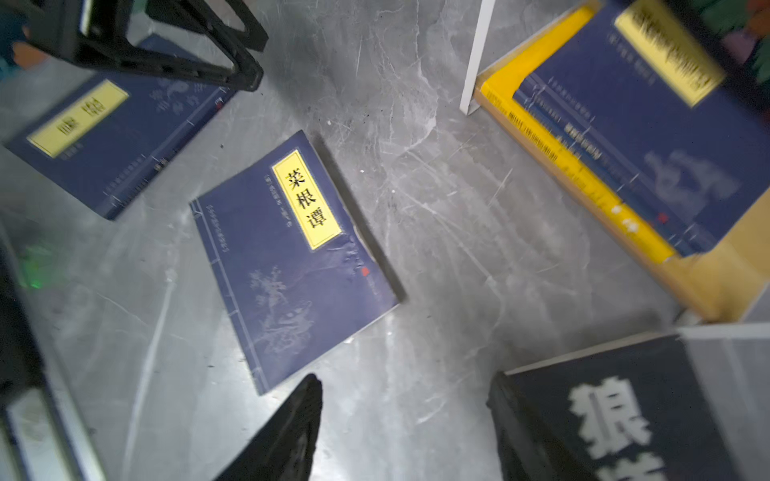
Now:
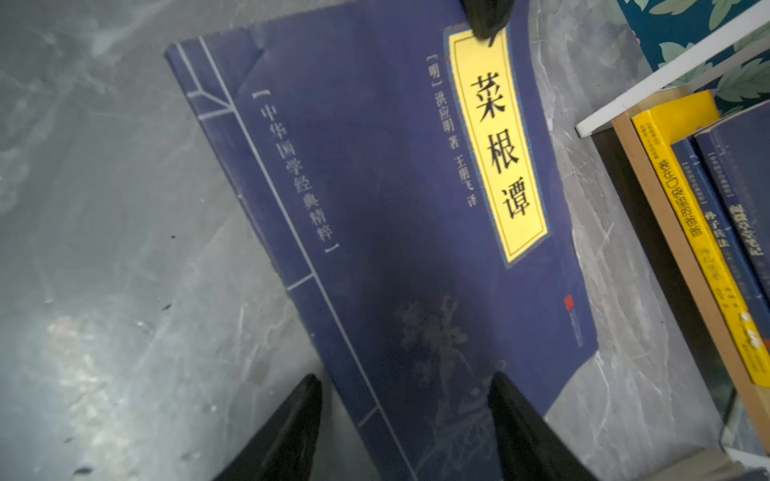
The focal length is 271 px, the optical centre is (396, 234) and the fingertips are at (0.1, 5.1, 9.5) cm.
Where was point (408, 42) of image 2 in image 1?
[256, 176]
